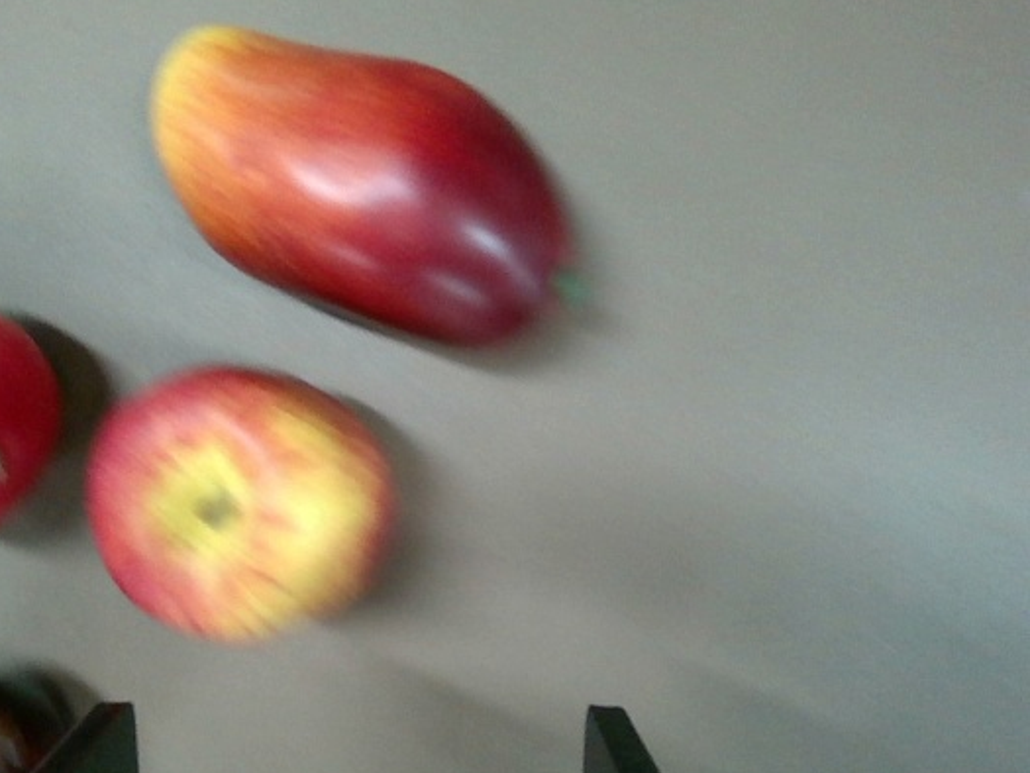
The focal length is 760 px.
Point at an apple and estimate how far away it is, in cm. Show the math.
Location: (242, 487)
Edge pixels: (99, 545), (382, 451)
Apparent size = √((382 - 99)² + (545 - 451)²) = 298 px
Real size ≈ 7.3 cm
Depth = focal length × real size / apparent size = 760 × 7.3 / 298 = 18.6 cm
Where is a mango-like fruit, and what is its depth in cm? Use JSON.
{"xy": [356, 179], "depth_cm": 17.4}
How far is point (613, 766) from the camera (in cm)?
12.8
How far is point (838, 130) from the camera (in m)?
0.207
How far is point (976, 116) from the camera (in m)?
0.202
